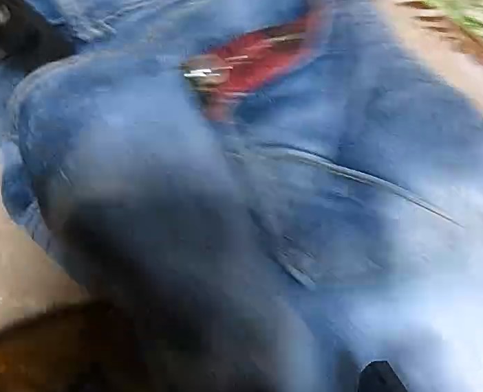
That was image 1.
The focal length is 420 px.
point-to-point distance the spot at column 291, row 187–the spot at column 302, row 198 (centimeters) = 0.6
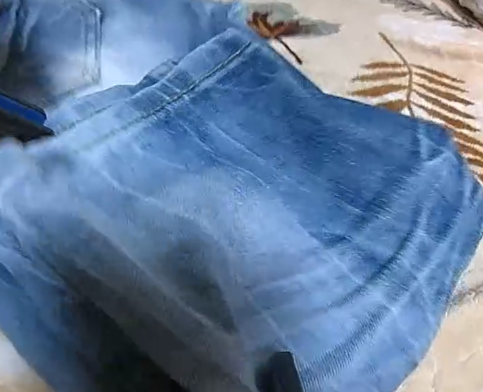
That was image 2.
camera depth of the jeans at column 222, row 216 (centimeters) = 14.6
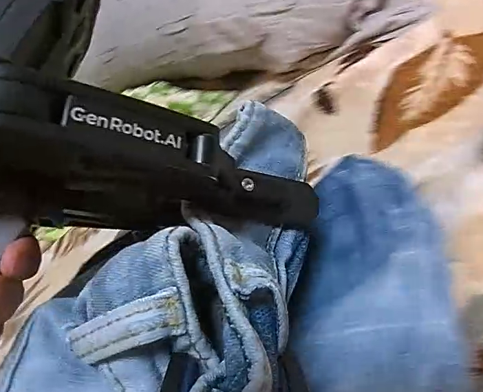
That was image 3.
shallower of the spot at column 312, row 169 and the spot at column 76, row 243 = spot at column 312, row 169
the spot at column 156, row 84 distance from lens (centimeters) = 57.9
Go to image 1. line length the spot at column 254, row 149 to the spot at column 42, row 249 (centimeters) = 8.6
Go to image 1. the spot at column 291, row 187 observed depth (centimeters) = 14.5
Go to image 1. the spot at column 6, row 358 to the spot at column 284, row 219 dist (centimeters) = 10.8
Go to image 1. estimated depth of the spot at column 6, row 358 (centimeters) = 12.2
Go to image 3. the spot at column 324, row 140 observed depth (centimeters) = 35.7
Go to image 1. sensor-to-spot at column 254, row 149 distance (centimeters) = 15.0
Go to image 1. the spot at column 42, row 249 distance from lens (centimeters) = 14.4
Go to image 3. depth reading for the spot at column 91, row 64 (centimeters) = 61.4
